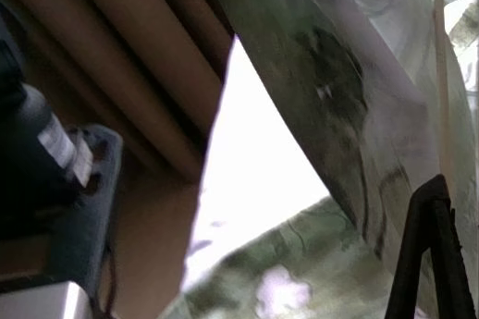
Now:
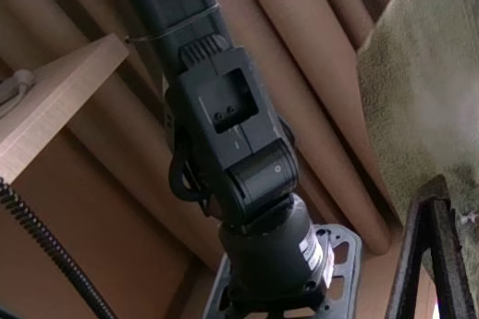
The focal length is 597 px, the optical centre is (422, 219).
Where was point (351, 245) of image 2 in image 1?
[110, 143]
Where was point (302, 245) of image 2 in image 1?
[43, 139]
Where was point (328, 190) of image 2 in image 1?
[126, 114]
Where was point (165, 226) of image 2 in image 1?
out of view
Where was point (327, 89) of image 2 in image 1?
out of view
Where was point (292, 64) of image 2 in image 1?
out of view
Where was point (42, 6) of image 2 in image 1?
out of view
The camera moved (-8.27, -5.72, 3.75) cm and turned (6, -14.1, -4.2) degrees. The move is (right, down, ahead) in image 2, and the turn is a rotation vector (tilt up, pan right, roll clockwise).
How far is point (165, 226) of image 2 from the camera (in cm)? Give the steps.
In image 1: out of view, so can't triangulate
Depth ≈ 181.1 cm
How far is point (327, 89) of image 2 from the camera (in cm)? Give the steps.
In image 1: out of view, so can't triangulate
Depth ≈ 133.7 cm
